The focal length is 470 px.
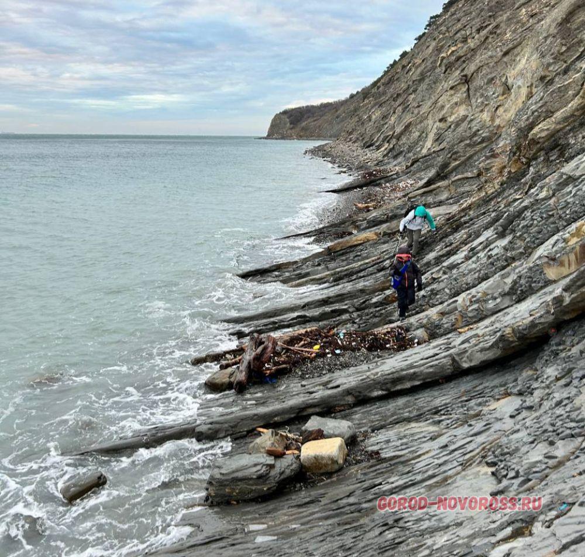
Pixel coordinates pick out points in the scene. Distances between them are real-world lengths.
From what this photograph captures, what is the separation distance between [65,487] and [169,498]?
208 cm

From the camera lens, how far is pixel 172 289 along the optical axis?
66.4 ft

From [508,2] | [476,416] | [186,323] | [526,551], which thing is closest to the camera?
[526,551]

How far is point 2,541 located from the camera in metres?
7.89

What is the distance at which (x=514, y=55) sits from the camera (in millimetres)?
29469

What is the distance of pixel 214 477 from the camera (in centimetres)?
783

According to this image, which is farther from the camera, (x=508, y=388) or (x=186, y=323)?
(x=186, y=323)

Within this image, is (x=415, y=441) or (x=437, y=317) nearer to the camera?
(x=415, y=441)

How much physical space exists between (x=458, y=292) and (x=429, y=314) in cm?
86

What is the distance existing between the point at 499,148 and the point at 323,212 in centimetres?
1882

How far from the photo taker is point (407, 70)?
71312 mm

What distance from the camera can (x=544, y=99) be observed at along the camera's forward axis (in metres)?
13.7

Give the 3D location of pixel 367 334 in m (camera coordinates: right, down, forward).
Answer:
(1.88, 1.41, 11.77)

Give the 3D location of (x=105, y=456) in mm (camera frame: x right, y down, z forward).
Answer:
(-3947, 3737, 9914)

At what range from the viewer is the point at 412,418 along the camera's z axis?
8.32 metres

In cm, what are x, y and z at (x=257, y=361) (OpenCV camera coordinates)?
(-86, 203, 1146)

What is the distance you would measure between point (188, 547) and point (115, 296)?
14.0 meters

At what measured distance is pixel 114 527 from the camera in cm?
805

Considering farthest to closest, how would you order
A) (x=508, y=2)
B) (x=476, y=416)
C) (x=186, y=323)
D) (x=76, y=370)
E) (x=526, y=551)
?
(x=508, y=2) > (x=186, y=323) > (x=76, y=370) > (x=476, y=416) > (x=526, y=551)

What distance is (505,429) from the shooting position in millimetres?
6492

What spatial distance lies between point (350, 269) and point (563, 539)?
13.4m

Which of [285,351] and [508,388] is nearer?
[508,388]

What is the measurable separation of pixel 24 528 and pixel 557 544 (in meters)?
8.28
